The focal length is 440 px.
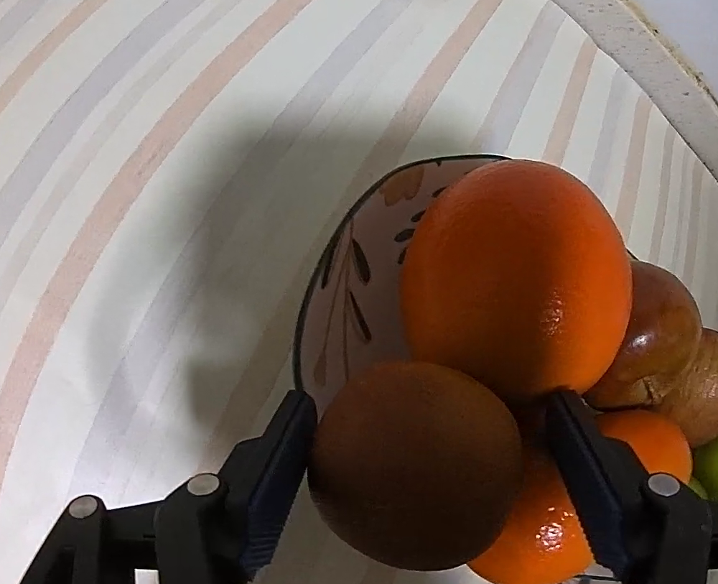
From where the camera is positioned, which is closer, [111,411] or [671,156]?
[111,411]

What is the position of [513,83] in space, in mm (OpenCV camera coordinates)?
(85, -119, 219)

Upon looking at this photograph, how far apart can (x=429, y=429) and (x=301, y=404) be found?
33mm

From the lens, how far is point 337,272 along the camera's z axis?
5.73 inches

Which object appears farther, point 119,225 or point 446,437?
point 119,225

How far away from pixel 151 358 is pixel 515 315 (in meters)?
0.123

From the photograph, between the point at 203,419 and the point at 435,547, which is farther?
the point at 203,419

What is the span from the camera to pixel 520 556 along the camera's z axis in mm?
106

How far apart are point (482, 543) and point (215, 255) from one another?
129 millimetres

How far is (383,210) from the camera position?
155 millimetres

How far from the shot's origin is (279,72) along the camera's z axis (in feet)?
0.575

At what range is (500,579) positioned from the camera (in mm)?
113

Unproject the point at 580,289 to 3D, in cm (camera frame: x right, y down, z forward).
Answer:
(6.0, 0.0, 10.8)

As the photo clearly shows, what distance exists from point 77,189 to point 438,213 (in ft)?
0.447

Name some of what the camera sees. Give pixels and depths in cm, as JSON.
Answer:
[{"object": "brown kiwi", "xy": [416, 465], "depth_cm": 8.8}]

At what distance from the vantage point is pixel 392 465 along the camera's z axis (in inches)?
3.48

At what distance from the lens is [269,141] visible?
17.0cm

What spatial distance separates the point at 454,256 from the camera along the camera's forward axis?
0.118 meters
